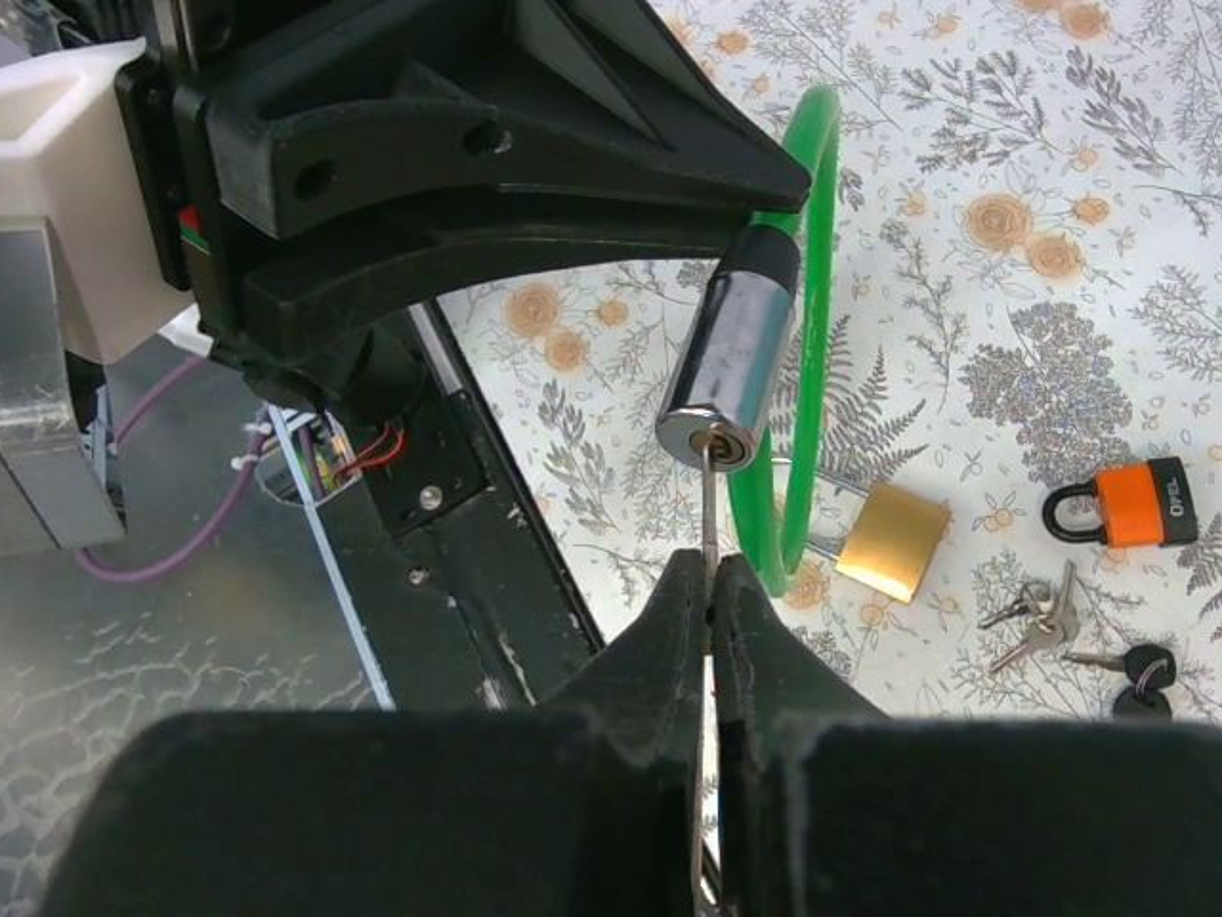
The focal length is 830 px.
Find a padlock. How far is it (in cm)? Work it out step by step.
Location: (1140, 491)
Edges: (1112, 470), (1125, 547)
Span in pixels = sqrt((1125 - 1112)**2 + (547 - 470)**2) = 78 px
Real span ~ 4.1 cm
Distance from the camera = focal length * real span / span in pixels = 830 * 4.1 / 78 = 43.6 cm
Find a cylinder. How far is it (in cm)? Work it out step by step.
Location: (718, 392)
Edges: (689, 332), (782, 363)
Span in pixels = sqrt((782 - 689)**2 + (363 - 332)**2) = 98 px
Real span ~ 2.0 cm
Distance from the camera = focal length * real span / span in pixels = 830 * 2.0 / 98 = 16.9 cm
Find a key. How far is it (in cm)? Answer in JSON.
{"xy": [1146, 663], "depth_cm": 42.0}
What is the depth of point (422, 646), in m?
0.494
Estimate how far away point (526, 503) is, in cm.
51.7
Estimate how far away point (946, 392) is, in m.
0.485
